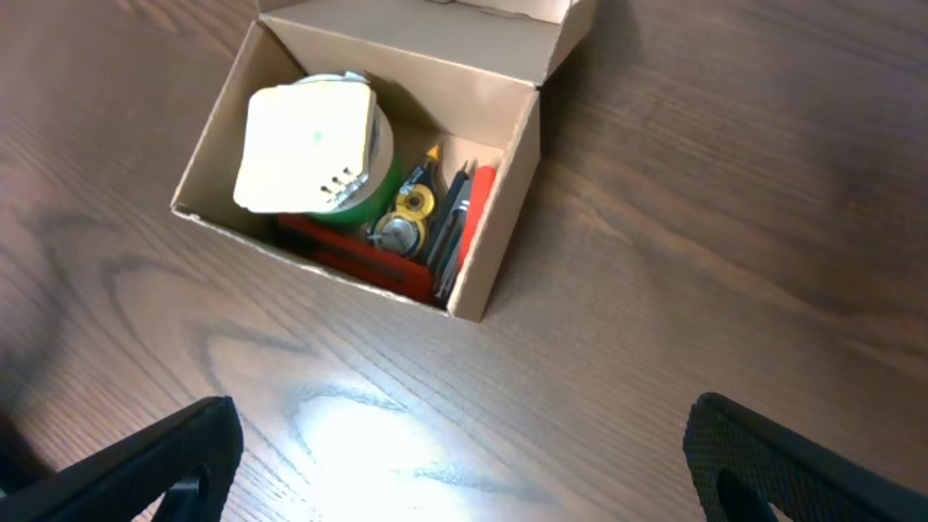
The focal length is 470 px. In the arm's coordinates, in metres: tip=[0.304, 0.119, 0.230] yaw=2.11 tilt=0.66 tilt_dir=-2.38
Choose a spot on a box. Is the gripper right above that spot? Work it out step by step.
Box: pixel (456, 58)
Going straight down, the gripper lands at: (520, 383)
Error right in the picture ≈ -0.027 m
Error up in the picture ≈ 0.183 m
Picture right, in the arm's axes = (cos(yaw), sin(yaw)) = (cos(2.11), sin(2.11)) = (-0.513, 0.858)
Picture up, in the arm's axes = (-sin(yaw), cos(yaw)) = (-0.858, -0.513)
Move = error right · picture right + error up · picture up = -0.027 · (-0.513, 0.858) + 0.183 · (-0.858, -0.513) = (-0.143, -0.117) m
Goal = tip + move = (0.304, 0.119) + (-0.143, -0.117) = (0.161, 0.002) m
Distance to move = √((-0.143)² + (-0.117)²) = 0.185 m
Lined up (within 0.02 m)? 0.185 ≥ 0.02, so no
